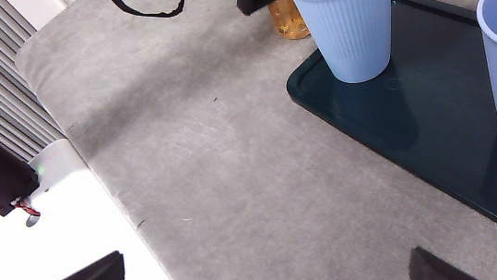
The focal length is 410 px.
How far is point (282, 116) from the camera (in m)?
0.41
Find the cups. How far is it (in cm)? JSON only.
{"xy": [344, 11], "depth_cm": 31.2}
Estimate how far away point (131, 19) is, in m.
0.64
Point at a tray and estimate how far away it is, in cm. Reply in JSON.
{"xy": [425, 136], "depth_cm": 33.0}
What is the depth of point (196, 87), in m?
0.48
